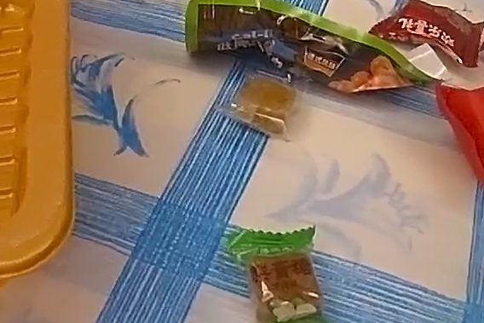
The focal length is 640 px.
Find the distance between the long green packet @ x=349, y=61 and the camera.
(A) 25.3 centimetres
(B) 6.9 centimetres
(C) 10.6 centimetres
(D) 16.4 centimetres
(A)
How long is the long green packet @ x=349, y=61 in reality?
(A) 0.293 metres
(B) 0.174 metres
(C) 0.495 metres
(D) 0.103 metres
(D)
